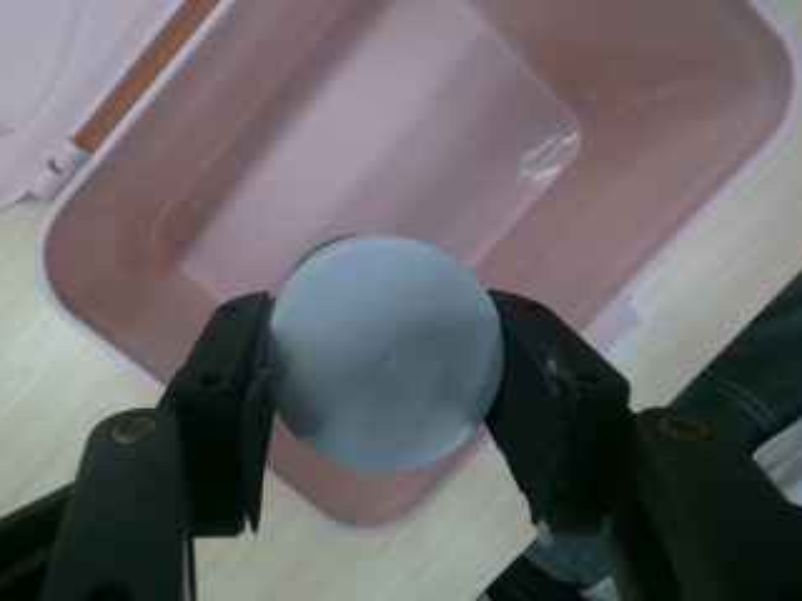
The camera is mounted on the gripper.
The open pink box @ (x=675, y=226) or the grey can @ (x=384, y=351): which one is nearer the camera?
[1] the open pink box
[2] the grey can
2
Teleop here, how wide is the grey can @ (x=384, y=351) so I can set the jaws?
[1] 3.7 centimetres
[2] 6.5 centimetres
1
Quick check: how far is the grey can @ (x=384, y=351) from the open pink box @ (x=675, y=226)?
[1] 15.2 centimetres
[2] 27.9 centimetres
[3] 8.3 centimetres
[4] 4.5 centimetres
1
